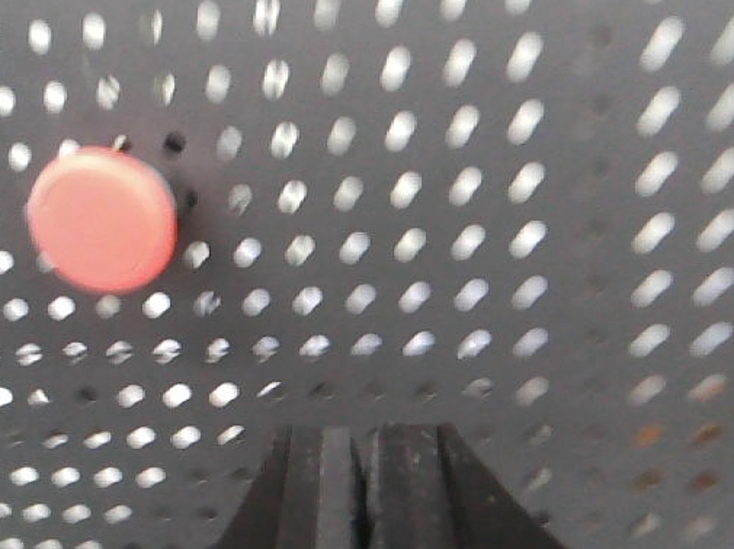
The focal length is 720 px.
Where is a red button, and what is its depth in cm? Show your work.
Location: (99, 208)
Edge pixels: (80, 287), (124, 155)
Apparent size = √((124 − 80)² + (287 − 155)²) = 139 px
Real size ≈ 3.9 cm
Distance from the camera = focal length × real size / apparent size = 720 × 3.9 / 139 = 20.2 cm
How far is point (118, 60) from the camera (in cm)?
19.7
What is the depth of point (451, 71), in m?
0.184
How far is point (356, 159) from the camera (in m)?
0.195
